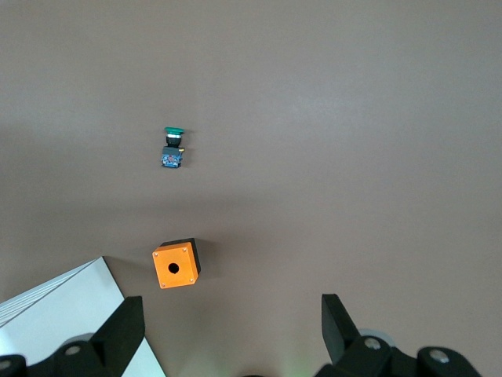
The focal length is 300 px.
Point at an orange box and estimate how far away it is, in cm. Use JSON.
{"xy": [176, 263], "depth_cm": 59.6}
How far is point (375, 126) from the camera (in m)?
0.603
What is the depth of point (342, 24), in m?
0.576
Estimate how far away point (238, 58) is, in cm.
59.4
